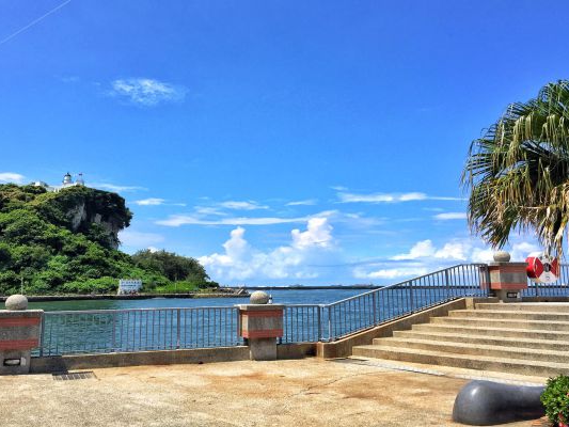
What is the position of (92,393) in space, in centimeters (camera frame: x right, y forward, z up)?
(-306, 799, -287)

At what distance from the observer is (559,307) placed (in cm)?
1195

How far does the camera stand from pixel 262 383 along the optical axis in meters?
8.94

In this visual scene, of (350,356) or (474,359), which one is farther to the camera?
(350,356)

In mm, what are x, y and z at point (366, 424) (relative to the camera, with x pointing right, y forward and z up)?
(1017, 6240, -2610)

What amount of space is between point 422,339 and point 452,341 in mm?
724

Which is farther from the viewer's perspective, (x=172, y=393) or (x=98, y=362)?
(x=98, y=362)

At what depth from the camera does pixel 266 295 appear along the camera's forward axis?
12223 mm

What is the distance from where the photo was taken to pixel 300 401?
24.6 feet

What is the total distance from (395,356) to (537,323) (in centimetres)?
326

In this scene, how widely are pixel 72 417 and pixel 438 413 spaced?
4.80 m

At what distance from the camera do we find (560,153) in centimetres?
592

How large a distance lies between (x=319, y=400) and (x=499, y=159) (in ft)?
14.1

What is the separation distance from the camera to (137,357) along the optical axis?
10720 mm

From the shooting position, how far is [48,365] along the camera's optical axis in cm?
991

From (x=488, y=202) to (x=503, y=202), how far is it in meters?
0.54

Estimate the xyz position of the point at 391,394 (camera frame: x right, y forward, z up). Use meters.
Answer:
(1.69, 7.97, -2.86)

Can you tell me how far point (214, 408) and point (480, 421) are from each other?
11.5 ft

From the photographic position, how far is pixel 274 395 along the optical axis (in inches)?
314

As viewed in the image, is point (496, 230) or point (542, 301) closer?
point (496, 230)

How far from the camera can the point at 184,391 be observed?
824 centimetres

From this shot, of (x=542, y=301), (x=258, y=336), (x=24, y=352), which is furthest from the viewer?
(x=542, y=301)

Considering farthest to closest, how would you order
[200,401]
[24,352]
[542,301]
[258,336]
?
[542,301] → [258,336] → [24,352] → [200,401]
